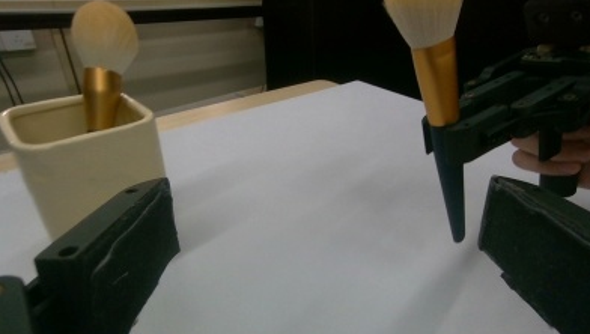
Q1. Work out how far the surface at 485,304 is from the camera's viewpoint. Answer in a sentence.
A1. From where the picture was taken, the surface at 485,304 is about 0.235 metres away.

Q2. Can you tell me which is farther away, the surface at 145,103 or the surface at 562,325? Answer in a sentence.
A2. When the surface at 145,103 and the surface at 562,325 are compared by camera distance, the farther is the surface at 145,103.

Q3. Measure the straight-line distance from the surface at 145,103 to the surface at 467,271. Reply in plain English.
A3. Straight-line distance, the surface at 145,103 to the surface at 467,271: 1.561 metres.

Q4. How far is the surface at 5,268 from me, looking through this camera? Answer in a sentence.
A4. Relative to the camera, the surface at 5,268 sits at a depth of 0.240 metres.

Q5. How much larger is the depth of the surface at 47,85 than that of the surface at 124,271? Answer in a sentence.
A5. Compared with the surface at 124,271, the surface at 47,85 is farther from the lens by 1.141 metres.

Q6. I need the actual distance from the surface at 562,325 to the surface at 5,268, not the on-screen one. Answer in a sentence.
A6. The surface at 5,268 lies at a distance from the surface at 562,325 of about 0.324 metres.

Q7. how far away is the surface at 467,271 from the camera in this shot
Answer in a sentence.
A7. In camera coordinates, the surface at 467,271 has a depth of 0.261 metres.

